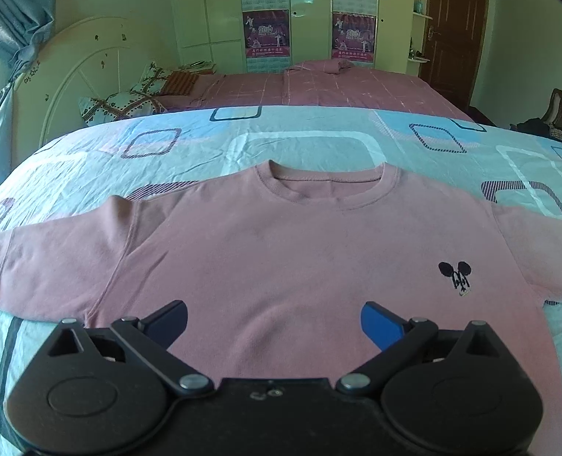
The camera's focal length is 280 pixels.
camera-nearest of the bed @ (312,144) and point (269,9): The bed @ (312,144).
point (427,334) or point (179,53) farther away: Point (179,53).
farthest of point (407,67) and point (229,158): Point (407,67).
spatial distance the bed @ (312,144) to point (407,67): 2563 millimeters.
